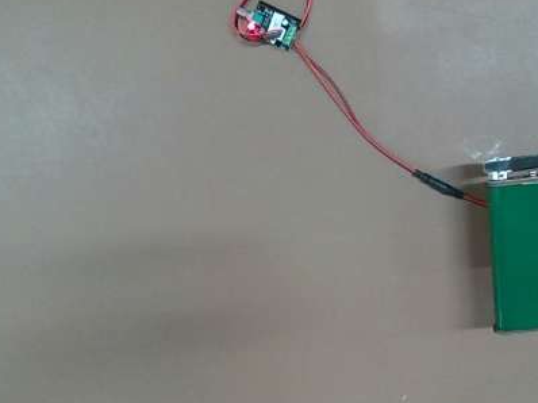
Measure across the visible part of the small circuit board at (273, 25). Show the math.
True span ≈ 5.1 cm
Edge pixels: (252, 15), (296, 36)
Span in pixels = sqrt((296 - 252)^2 + (36 - 15)^2) = 49 px
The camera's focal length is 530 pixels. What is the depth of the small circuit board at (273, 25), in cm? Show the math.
Distance from the camera = focal length * true span / span in pixels = 530 * 5.1 / 49 = 55.2 cm
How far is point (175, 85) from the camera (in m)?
0.566
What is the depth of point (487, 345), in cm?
60.8
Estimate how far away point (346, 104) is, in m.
0.564
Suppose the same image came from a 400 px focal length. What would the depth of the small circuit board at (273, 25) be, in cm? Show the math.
Distance from the camera = focal length * true span / span in pixels = 400 * 5.1 / 49 = 41.6 cm
